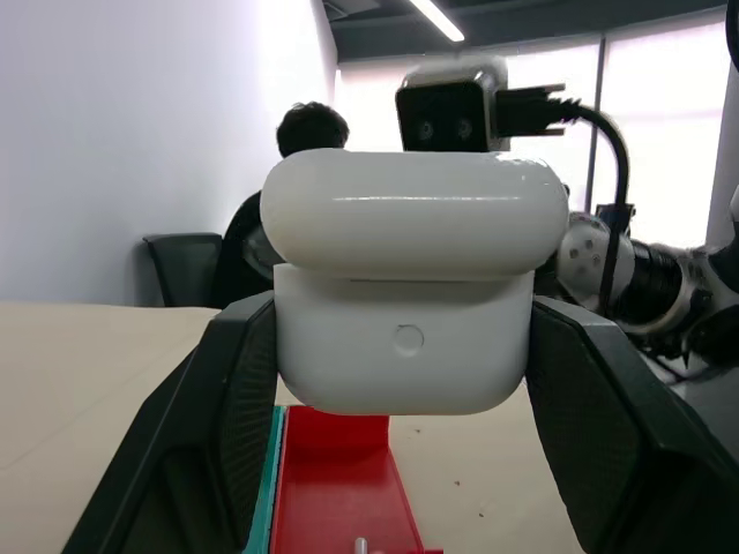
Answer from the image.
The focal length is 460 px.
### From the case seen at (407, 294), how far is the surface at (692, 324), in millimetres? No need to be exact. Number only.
283

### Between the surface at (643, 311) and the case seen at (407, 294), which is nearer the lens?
case seen at (407, 294)

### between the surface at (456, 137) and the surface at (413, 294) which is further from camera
surface at (456, 137)

